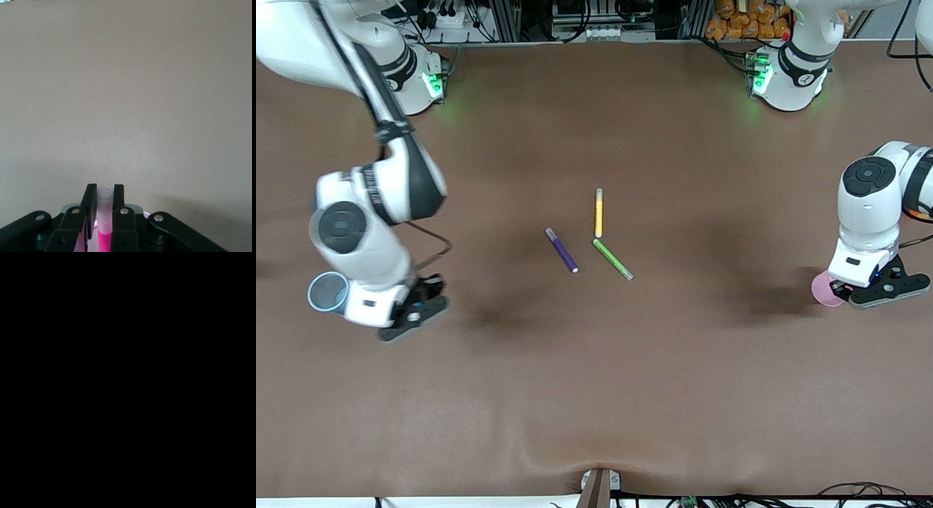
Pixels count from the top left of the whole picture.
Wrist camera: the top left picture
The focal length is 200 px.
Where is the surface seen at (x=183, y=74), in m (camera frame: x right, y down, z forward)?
(0.084, -0.075, 0.303)

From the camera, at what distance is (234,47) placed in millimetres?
290

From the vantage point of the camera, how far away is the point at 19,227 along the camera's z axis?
0.100 m

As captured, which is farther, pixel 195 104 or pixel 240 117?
pixel 195 104

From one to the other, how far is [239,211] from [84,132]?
23.8 centimetres

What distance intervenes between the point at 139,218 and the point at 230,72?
0.247m

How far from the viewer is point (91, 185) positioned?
6.14 inches

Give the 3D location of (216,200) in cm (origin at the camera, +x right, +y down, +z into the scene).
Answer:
(11.1, 9.2, 25.0)

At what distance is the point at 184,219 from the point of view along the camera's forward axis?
256 millimetres

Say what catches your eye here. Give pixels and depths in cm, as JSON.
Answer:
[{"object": "pink marker", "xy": [104, 234], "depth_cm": 16.5}]

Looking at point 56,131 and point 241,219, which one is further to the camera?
point 56,131

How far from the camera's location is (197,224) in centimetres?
25.1

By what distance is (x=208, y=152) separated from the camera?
26.7 centimetres

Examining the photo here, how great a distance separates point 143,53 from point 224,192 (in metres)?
0.235

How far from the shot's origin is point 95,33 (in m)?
0.375

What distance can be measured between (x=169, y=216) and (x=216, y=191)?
0.549ft

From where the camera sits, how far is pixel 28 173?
34.6 centimetres
